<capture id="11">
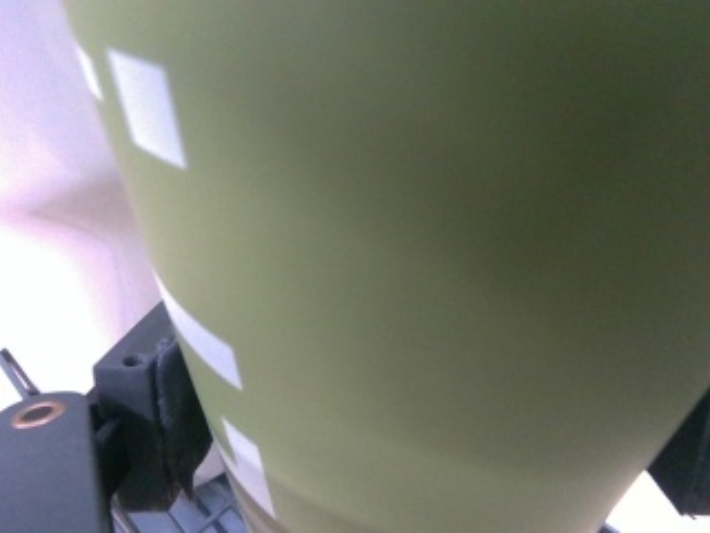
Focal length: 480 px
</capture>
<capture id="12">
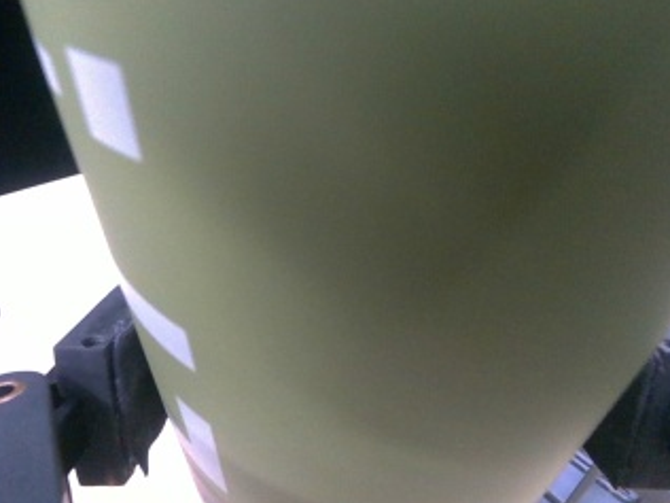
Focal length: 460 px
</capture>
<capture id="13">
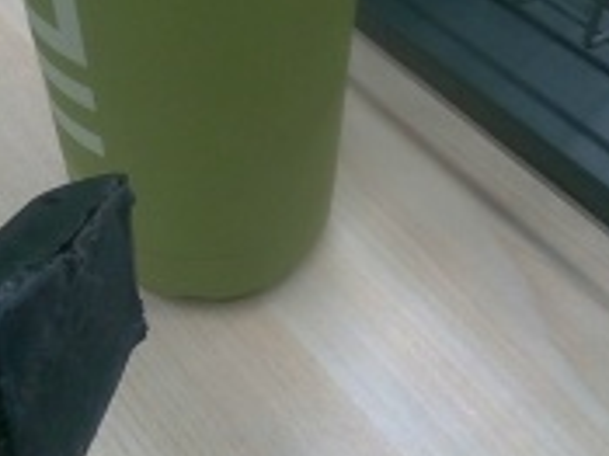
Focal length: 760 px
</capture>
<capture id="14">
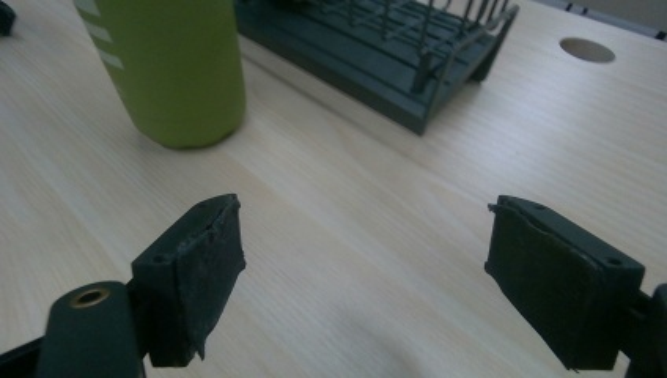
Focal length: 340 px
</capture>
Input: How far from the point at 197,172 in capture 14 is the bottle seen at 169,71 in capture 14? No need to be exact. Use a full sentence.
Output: The 3D distance between the bottle seen at 169,71 in capture 14 and the point at 197,172 in capture 14 comes to 58mm.
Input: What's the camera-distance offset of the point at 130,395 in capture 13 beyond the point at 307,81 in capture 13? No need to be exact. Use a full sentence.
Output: How much farther the point at 130,395 in capture 13 is than the point at 307,81 in capture 13 from the camera: 36mm.
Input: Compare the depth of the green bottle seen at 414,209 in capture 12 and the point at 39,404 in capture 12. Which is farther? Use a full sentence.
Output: Of the green bottle seen at 414,209 in capture 12 and the point at 39,404 in capture 12, the one farther from the camera is the point at 39,404 in capture 12.
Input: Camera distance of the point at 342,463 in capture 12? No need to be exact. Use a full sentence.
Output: The estimated depth of the point at 342,463 in capture 12 from the camera is 57mm.
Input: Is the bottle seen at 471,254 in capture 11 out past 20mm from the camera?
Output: Yes
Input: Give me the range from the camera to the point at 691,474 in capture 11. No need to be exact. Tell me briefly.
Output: The depth of the point at 691,474 in capture 11 is 70mm.
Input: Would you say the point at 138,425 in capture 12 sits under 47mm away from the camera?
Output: No
